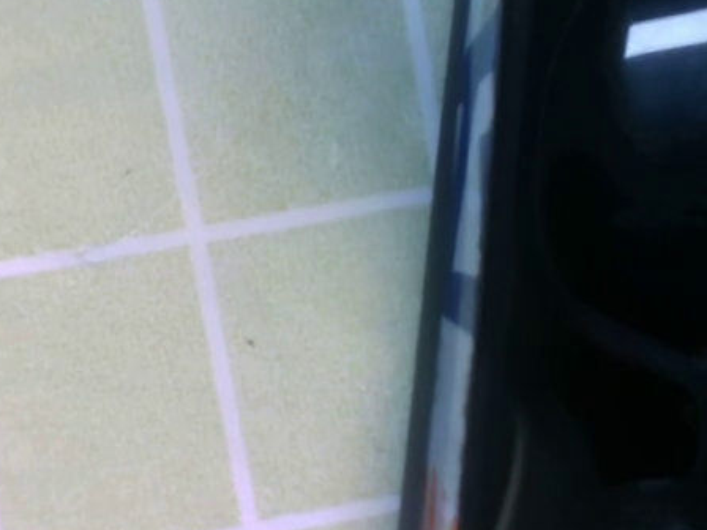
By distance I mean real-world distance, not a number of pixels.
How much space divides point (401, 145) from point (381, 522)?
6.1cm

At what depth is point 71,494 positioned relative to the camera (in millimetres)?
154

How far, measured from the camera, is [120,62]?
0.505 ft

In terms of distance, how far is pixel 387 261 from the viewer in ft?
0.51

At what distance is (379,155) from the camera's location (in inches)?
6.09

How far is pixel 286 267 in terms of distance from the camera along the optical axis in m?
0.15

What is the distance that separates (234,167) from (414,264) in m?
0.03

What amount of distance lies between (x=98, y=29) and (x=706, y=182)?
0.10 metres

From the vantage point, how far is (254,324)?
154 millimetres

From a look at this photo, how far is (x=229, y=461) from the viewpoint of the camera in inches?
6.08

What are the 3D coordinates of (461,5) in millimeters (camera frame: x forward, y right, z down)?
(155, 17, -42)

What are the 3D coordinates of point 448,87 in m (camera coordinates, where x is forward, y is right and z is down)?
(0.155, 0.015, -0.029)

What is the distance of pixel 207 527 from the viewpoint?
6.08 inches

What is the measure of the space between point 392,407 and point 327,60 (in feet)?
0.19

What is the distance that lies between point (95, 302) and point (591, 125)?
8.2cm

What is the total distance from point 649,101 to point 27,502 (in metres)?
0.12

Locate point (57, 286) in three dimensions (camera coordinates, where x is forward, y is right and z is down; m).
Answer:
(0.154, -0.047, 0.003)

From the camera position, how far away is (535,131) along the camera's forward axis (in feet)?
0.47
